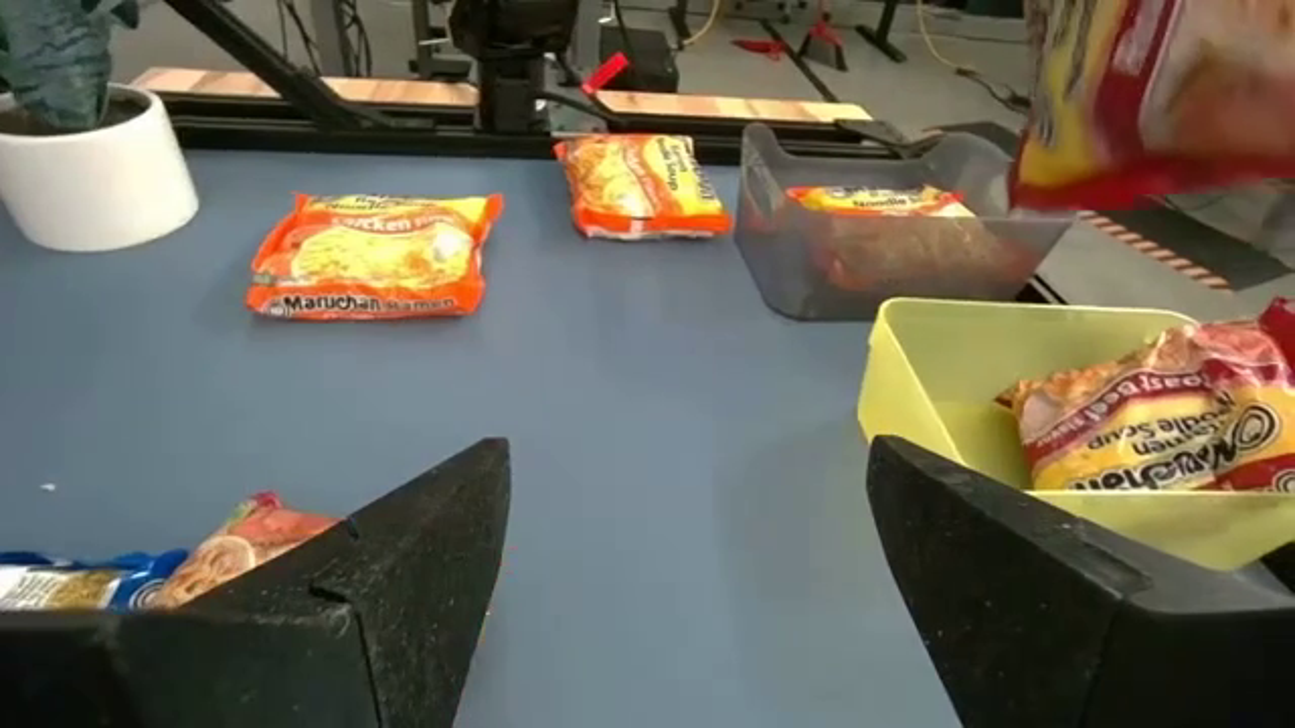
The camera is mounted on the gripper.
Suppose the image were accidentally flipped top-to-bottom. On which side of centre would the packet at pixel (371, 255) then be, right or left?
left
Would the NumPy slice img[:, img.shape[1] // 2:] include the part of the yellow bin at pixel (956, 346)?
yes
